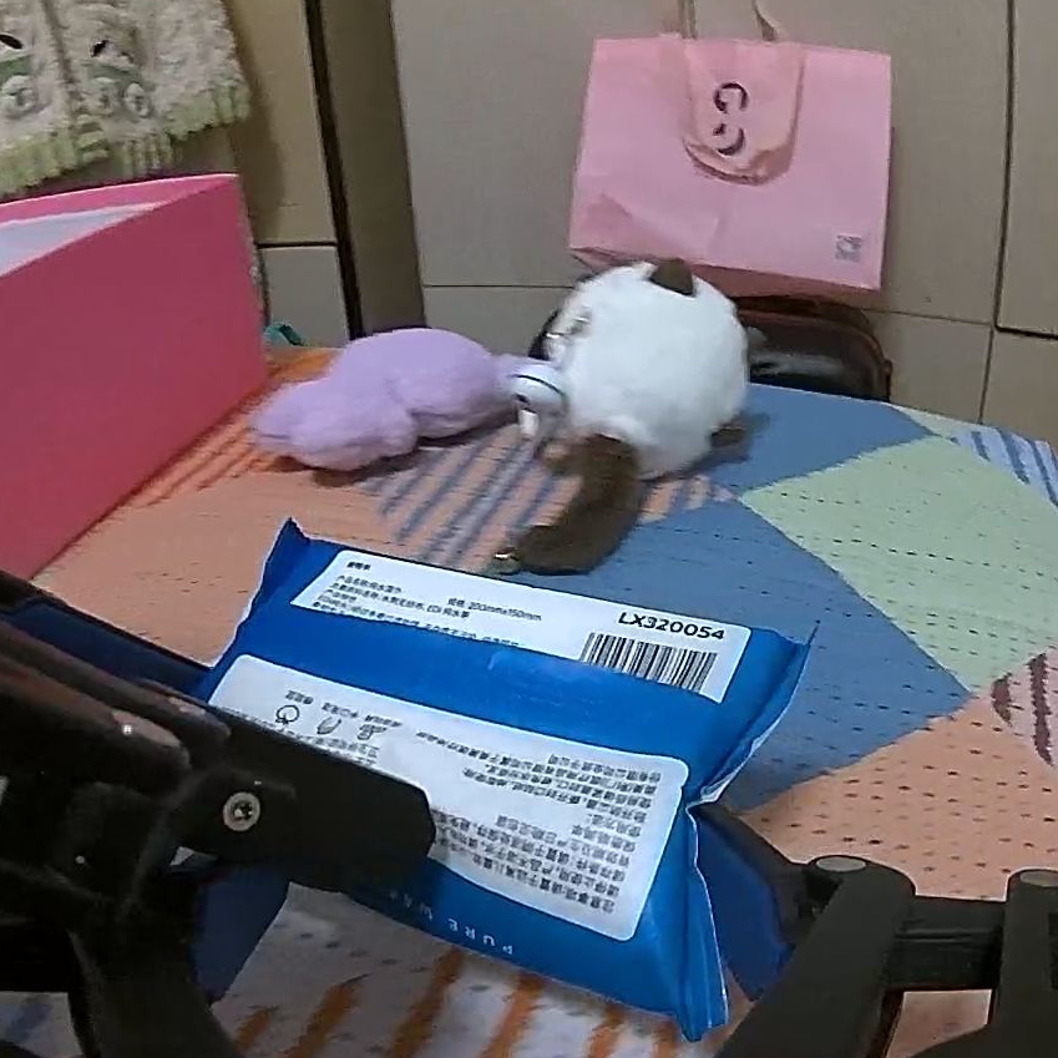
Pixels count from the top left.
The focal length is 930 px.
Q: If I exchange the positions of the fuzzy purple plush and the blue wipes pack, which way does the fuzzy purple plush travel in this photo, right or left?
A: Right.
Q: If a sheet slid horizontally across the camera's lens and covered the blue wipes pack before the fuzzy purple plush, which side did it come in from, right or left?
A: Right.
Q: Which of the fuzzy purple plush or the blue wipes pack survives longer if the picture is cropped upward from its bottom?
A: The fuzzy purple plush.
Q: If a point cloud filter discards everything beyond a cutoff distance, which of the blue wipes pack or the fuzzy purple plush could survive while the other is cut?
A: The blue wipes pack.
Q: After exchanging the positions of the fuzzy purple plush and the blue wipes pack, would the camera see the blue wipes pack as the more distant of the two?
A: Yes.
